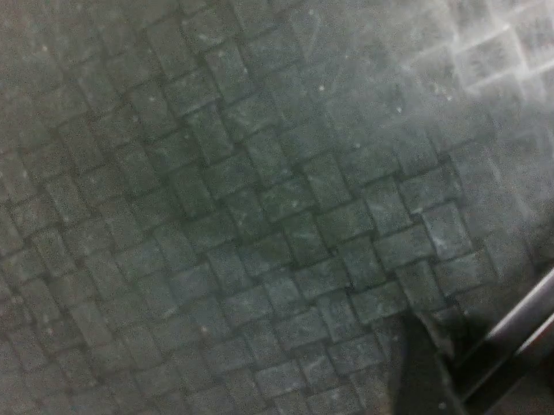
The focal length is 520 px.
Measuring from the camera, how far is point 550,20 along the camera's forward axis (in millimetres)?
108

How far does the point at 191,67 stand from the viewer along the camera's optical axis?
0.415ft

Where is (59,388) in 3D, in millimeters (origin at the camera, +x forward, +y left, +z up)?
(151, 61, -51)

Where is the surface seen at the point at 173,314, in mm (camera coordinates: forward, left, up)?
(140, 27, -29)

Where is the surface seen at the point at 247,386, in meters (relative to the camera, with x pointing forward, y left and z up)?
(0.139, 0.008, -0.048)

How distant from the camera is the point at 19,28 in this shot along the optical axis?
13.3 centimetres

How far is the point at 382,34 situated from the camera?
0.381 feet

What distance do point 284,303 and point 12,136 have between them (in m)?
0.08

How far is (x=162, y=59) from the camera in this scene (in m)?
0.13

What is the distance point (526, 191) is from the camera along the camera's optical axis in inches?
4.55

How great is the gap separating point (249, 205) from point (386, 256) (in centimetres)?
3.6

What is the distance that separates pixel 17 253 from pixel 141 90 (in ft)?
0.19

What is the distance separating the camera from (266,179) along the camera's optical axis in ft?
0.42

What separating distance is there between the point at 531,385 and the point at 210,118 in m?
0.10

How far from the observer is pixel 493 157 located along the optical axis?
116mm

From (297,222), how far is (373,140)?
0.03m

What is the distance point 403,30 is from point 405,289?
60 millimetres

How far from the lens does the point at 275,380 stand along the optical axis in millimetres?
137

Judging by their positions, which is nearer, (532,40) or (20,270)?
(532,40)
